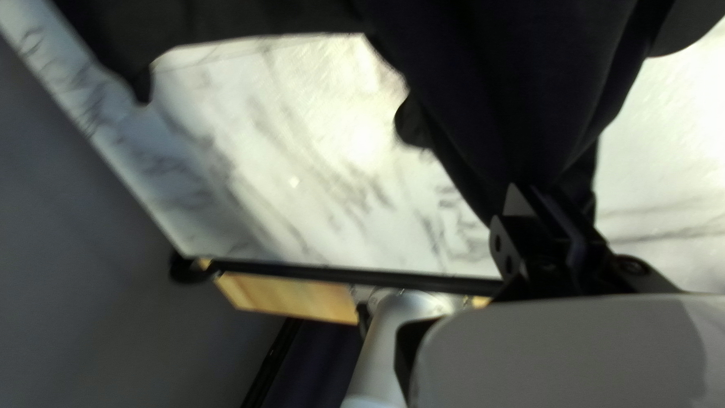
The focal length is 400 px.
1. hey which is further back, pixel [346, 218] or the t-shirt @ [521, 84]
That would be pixel [346, 218].
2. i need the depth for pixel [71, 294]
About 574 mm.
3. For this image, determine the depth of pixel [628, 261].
The depth is 118 mm.
